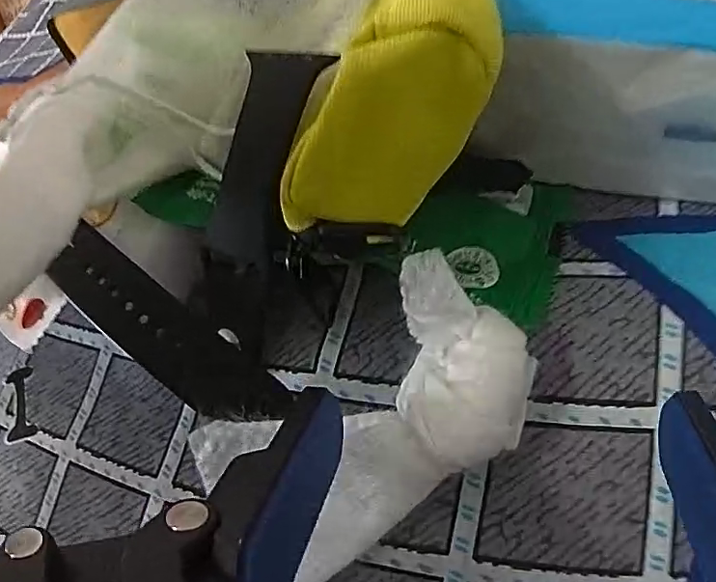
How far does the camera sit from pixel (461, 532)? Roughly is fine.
12cm.
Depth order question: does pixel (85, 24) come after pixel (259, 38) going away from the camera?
Yes.
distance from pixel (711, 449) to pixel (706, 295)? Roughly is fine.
6cm.
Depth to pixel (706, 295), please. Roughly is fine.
13cm.
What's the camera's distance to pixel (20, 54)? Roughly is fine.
39cm.
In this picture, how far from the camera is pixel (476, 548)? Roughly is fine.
12cm.
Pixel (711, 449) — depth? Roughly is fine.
8cm.
